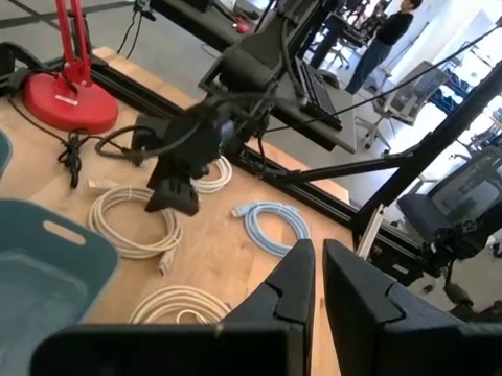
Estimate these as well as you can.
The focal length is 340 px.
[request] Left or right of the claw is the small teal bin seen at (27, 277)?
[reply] Left.
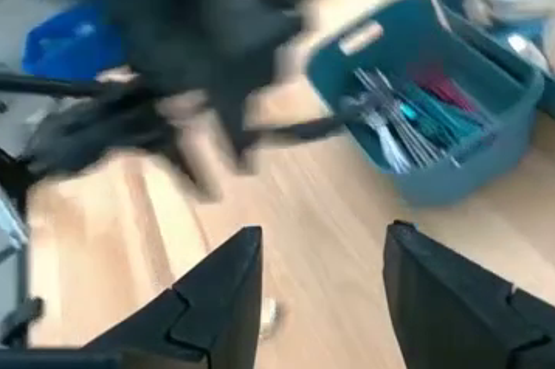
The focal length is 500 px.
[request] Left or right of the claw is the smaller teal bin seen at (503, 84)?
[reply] Right.
